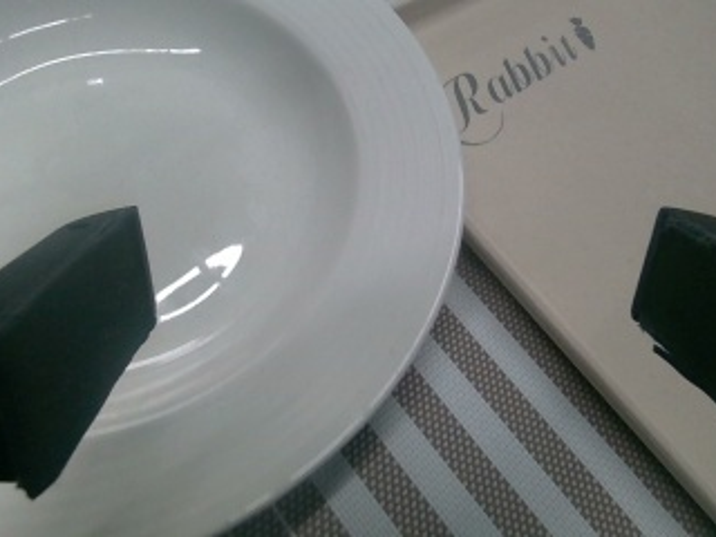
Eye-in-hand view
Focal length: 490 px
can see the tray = yes
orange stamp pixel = not in this picture
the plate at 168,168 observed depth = 16.2cm
